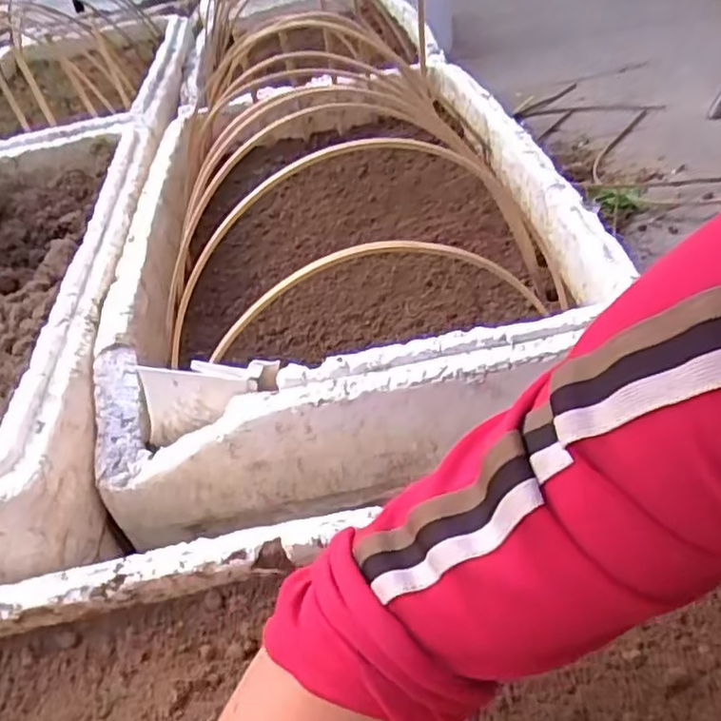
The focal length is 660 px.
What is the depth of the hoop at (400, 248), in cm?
50.7
